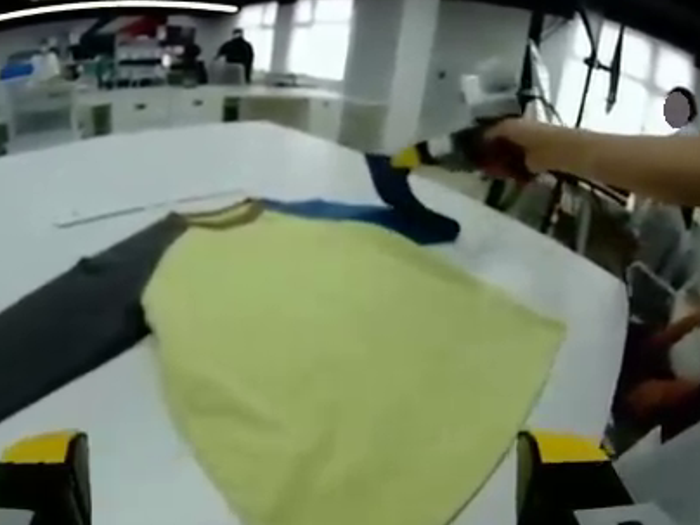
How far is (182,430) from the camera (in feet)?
0.603

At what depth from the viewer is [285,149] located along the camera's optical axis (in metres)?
0.854

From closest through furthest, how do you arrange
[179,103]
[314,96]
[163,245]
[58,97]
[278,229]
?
1. [163,245]
2. [278,229]
3. [58,97]
4. [179,103]
5. [314,96]

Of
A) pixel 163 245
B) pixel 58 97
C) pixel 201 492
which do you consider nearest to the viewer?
pixel 201 492

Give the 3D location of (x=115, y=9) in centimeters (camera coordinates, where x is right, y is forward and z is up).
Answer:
(-356.1, 396.9, 421.0)

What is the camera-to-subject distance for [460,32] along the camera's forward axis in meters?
4.143

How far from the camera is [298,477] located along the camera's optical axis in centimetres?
17.3

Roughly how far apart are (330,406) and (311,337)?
6.9 cm

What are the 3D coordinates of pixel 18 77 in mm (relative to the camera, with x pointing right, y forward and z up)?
(-2059, 1400, 1267)

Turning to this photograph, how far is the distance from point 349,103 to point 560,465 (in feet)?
12.102

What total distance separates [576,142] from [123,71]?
5706 millimetres

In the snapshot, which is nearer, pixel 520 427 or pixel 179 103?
pixel 520 427

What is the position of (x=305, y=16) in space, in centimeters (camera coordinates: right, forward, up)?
(-56.6, 491.7, 394.9)

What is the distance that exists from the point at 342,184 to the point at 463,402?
492 mm

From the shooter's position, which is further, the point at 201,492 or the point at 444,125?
the point at 444,125

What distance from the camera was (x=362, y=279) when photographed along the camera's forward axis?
377mm

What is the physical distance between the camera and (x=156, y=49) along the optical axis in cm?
456.1

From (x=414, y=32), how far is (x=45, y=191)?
4442 millimetres

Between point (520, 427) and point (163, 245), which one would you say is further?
point (163, 245)

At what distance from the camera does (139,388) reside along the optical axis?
0.665 feet

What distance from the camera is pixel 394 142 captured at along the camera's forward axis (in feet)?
14.274

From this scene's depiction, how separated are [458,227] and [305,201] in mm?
232

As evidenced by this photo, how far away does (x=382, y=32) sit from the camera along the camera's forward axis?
3.778 meters
